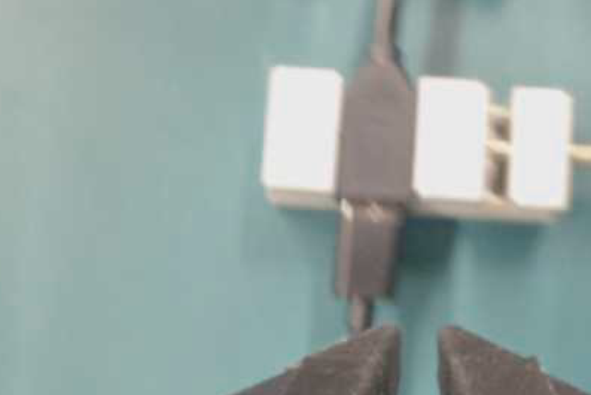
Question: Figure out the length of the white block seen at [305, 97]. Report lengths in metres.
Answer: 0.032m, roughly.

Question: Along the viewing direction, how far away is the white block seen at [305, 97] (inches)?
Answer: Looks like 9.0in.

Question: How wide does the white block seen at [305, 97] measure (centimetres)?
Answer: Close to 1.7cm.

